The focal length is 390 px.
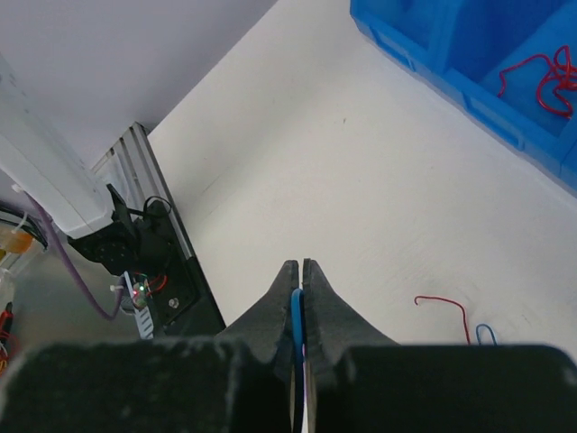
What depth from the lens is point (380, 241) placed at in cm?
41.0

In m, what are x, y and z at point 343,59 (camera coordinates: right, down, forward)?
(0.074, -0.211, 0.524)

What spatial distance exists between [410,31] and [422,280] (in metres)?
0.309

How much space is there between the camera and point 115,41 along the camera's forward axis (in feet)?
2.096

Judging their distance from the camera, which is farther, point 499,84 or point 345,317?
point 499,84

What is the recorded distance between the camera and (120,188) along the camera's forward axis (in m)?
0.701

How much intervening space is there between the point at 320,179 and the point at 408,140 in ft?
0.374

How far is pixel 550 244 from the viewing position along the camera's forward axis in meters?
0.325

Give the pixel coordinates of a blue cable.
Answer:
(296, 307)

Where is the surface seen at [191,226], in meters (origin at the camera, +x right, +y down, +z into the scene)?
(-0.140, 0.015, 0.573)

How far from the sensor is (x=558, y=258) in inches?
12.54

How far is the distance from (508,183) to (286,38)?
403mm

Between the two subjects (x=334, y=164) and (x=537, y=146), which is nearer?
(x=537, y=146)

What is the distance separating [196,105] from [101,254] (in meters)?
0.305

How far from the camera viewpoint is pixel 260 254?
489 millimetres

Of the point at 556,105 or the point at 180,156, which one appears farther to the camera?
the point at 180,156

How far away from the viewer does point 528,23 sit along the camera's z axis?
377mm

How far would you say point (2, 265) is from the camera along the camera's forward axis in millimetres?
830
